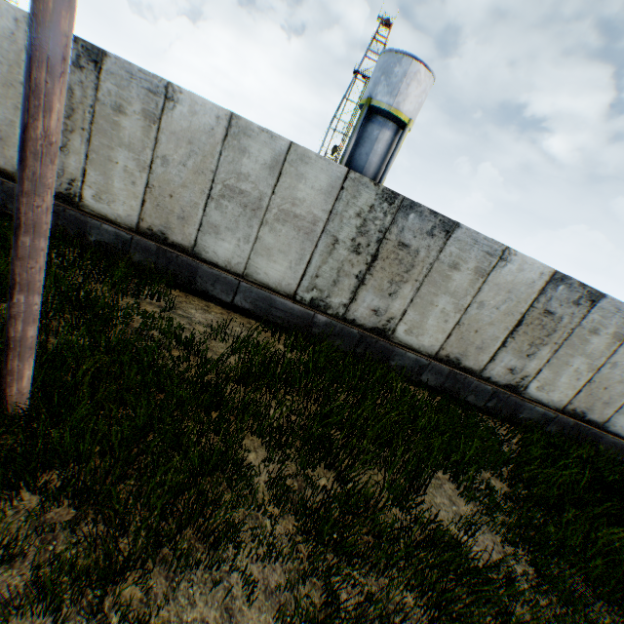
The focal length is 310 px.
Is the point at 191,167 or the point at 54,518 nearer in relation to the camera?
the point at 54,518

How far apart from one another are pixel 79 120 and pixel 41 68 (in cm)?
528

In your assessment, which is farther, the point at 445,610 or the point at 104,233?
the point at 104,233

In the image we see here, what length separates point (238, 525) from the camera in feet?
9.37

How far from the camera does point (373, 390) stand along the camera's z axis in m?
6.05

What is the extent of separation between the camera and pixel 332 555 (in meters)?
3.29

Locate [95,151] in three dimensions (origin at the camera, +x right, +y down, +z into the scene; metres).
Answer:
(-4.28, -3.16, 6.15)

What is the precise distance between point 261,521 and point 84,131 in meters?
7.42

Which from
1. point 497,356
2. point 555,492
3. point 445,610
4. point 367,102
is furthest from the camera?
point 367,102

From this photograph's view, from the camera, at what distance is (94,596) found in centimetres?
231

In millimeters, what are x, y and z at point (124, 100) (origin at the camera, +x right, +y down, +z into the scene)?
(-3504, -3940, 5824)

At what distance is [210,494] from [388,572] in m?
2.04

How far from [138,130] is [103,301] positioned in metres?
3.50

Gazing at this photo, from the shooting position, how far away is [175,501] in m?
3.12

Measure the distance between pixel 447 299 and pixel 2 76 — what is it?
972 centimetres

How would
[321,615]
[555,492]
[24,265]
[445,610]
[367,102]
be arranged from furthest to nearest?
1. [367,102]
2. [555,492]
3. [445,610]
4. [321,615]
5. [24,265]

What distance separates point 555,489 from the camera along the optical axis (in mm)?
5746

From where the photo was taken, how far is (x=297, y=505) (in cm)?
363

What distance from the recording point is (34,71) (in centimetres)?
198

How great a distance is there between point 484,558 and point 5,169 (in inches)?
420

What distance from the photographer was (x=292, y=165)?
6117 millimetres

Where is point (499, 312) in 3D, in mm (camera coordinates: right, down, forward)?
(4244, 11, 7055)

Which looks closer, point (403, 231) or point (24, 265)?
point (24, 265)
